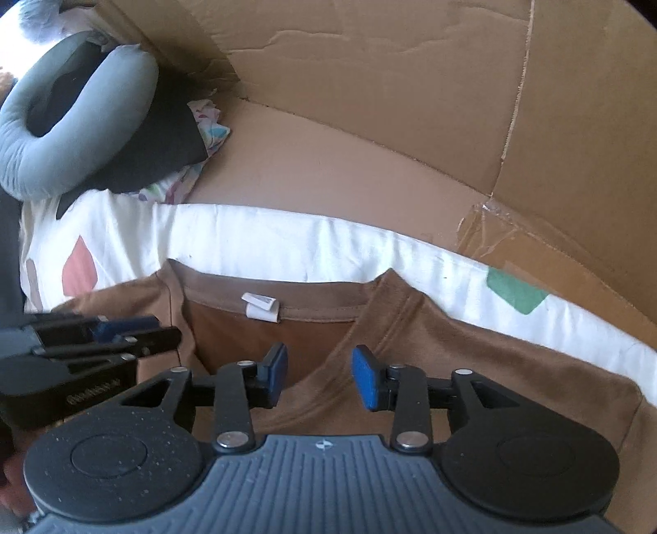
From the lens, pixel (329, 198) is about 22.8 centimetres away.
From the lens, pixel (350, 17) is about 13.5 centimetres away.
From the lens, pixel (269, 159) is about 25.8 centimetres away.
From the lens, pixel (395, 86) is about 16.5 centimetres away.
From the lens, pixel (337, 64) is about 18.2 centimetres away.
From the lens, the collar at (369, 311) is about 17.8 centimetres away.
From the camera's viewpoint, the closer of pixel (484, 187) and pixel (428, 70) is pixel (428, 70).
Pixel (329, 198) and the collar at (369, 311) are 9.8 centimetres apart.
